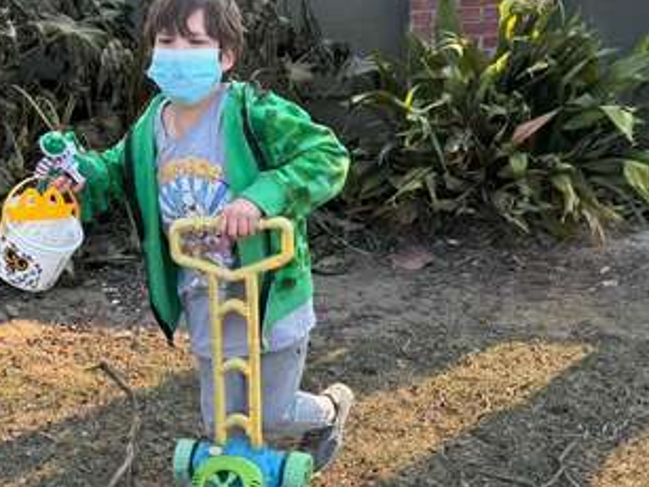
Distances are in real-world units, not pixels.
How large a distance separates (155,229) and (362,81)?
3.07 meters

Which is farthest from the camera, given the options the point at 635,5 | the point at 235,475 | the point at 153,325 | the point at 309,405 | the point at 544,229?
the point at 635,5

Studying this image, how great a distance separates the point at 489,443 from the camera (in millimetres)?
3634

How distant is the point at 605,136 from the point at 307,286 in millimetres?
2796

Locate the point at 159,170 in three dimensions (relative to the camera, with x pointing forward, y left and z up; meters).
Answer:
(2.80, 0.42, 0.19)

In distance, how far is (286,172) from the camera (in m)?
2.61

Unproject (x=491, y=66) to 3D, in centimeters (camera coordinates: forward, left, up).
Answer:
(513, -73, 78)

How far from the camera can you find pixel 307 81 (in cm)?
551

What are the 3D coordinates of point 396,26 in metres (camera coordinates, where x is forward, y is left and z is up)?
(6.24, -0.38, 1.19)

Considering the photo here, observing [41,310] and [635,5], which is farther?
[635,5]

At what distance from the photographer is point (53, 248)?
2813 mm

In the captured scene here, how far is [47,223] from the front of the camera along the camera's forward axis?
110 inches

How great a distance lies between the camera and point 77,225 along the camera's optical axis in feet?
9.26

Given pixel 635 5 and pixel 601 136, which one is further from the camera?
pixel 635 5

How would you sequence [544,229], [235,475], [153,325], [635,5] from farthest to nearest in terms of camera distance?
[635,5]
[544,229]
[153,325]
[235,475]

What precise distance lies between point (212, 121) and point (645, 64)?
322 centimetres

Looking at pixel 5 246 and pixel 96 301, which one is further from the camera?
pixel 96 301

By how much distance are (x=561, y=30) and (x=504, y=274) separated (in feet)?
3.95

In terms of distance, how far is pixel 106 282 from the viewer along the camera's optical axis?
15.8ft

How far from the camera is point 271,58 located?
5503 mm

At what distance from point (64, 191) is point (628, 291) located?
2807mm

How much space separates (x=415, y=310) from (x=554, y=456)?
3.84 feet

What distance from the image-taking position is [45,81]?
5.44 meters
